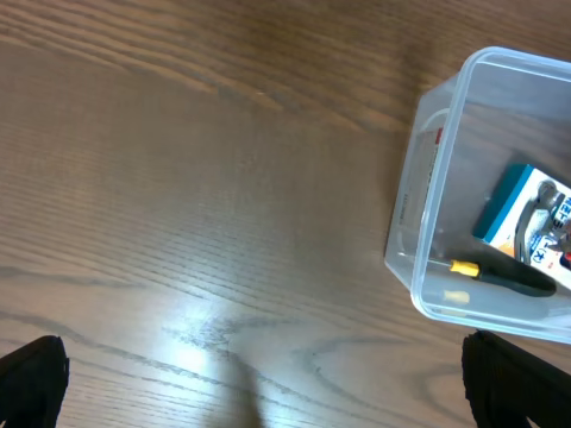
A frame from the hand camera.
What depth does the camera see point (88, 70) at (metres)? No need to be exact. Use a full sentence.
The z-distance from the camera to point (88, 70) is 0.32 m.

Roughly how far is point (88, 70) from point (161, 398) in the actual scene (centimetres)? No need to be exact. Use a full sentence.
The segment joining point (88, 70) and point (161, 398) has a length of 30 cm.

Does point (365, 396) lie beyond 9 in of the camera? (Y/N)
Y

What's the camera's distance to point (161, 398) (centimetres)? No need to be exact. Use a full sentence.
Point (161, 398) sits 36 cm from the camera.

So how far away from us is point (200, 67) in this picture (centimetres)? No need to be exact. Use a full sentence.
The distance from the camera to point (200, 67) is 33 cm.

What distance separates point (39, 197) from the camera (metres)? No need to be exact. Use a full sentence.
Along the camera's viewing axis, point (39, 197) is 0.33 m out.

